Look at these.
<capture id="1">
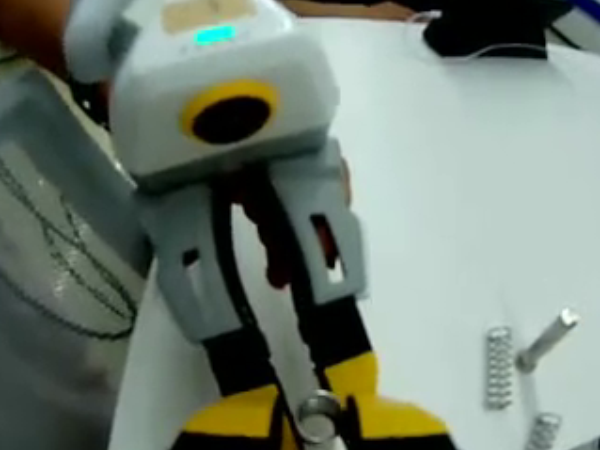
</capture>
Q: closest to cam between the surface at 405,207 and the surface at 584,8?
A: the surface at 405,207
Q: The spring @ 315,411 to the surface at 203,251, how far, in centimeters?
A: 6.9 centimeters
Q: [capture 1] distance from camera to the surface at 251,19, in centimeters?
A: 9.4 centimeters
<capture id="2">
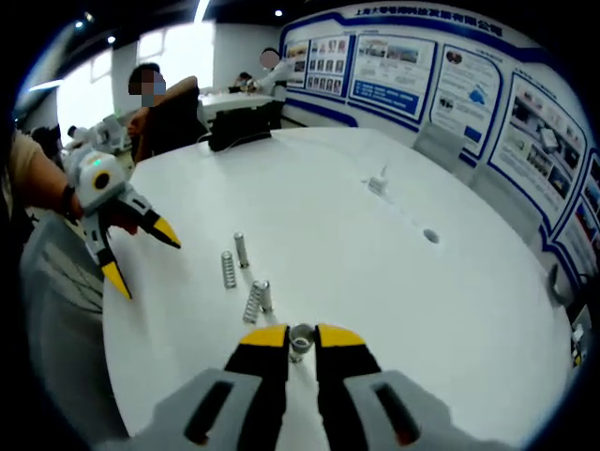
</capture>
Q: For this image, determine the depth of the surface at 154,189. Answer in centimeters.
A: 37.7 centimeters
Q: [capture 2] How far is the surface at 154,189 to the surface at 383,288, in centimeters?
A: 53.0 centimeters
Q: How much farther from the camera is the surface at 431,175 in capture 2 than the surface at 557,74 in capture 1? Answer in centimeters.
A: 10.7 centimeters
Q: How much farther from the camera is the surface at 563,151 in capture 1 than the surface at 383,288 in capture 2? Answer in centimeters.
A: 10.5 centimeters
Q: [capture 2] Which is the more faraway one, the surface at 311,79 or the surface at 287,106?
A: the surface at 287,106
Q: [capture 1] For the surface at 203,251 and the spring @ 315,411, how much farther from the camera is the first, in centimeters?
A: 2.0 centimeters
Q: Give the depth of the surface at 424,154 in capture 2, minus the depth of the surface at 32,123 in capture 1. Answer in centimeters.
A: 129.3 centimeters
